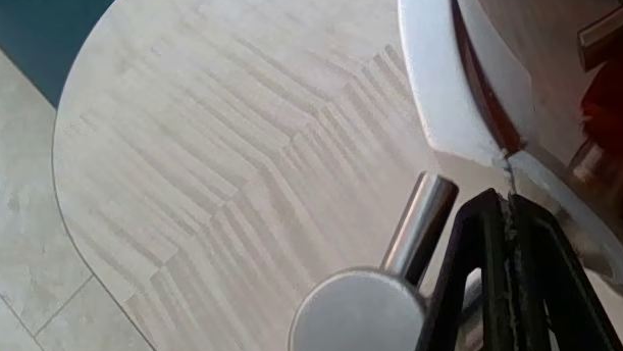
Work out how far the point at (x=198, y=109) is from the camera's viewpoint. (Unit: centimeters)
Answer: The depth is 47.7 centimeters.
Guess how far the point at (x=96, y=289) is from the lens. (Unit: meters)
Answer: Maybe 1.393 meters.
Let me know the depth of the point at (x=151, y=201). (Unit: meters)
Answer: About 0.466 meters from the camera.
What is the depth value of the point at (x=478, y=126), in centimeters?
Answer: 14.4 centimeters.
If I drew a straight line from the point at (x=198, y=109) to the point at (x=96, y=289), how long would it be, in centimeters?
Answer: 101.5 centimeters or so.
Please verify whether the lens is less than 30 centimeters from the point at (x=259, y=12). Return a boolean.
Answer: false
